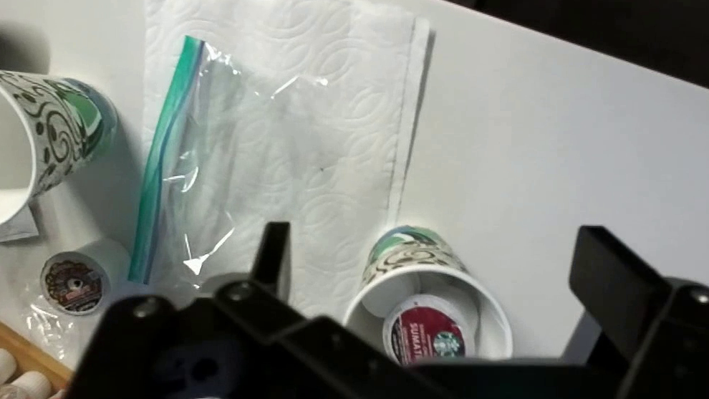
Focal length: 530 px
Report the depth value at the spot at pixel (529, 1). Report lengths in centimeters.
114.0 centimeters
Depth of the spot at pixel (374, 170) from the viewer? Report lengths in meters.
0.374 meters
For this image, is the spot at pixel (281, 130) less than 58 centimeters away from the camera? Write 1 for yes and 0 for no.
1
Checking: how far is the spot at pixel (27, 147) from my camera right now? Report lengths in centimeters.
33.7 centimeters
